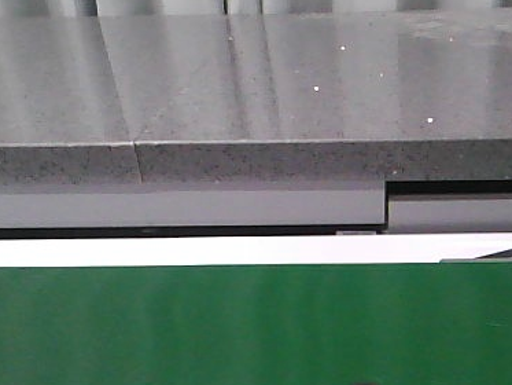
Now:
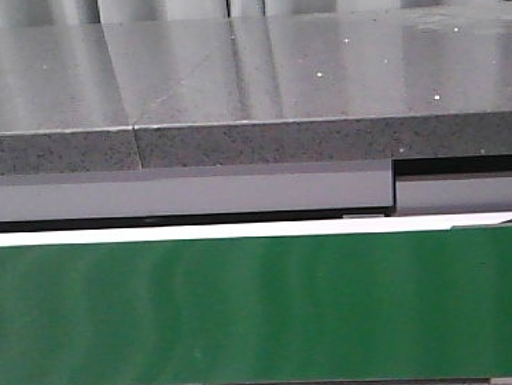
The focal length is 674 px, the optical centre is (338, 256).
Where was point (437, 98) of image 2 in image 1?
[430, 121]
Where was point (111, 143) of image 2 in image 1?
[113, 158]
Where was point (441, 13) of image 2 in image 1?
[437, 18]
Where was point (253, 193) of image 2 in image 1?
[249, 207]
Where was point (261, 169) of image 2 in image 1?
[258, 185]
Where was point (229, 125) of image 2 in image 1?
[228, 144]
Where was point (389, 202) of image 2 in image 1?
[381, 220]
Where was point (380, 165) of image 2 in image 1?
[374, 185]
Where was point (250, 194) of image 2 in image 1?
[247, 208]
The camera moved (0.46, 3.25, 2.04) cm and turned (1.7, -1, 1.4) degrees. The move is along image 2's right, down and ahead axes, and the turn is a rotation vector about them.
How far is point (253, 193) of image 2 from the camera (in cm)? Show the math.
Match in image 1: (249, 207)
Lens distortion: small
Without the rotation = (249, 207) rotated by (-1.7, 1, -1.4) degrees = (260, 229)
Disparity in y = 229 - 193 = 36 px
Pixels from centre = 229 - 256 = -27 px
Depth = (focal length * move down - pixels from centre * move ahead) / disparity = (674 * 3.25 - (-27) * 2.04) / 36 = (2190.5 - (-55.08)) / 36 = 2245.58 / 36 = 62.4 cm
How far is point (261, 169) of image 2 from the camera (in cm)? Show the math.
Match in image 1: (258, 185)
Lens distortion: small
Without the rotation = (258, 185) rotated by (-1.7, 1, -1.4) degrees = (269, 207)
Disparity in y = 207 - 169 = 38 px
Pixels from centre = 207 - 256 = -49 px
Depth = (focal length * move down - pixels from centre * move ahead) / disparity = (674 * 3.25 - (-49) * 2.04) / 38 = (2190.5 - (-99.96)) / 38 = 2290.46 / 38 = 60.3 cm
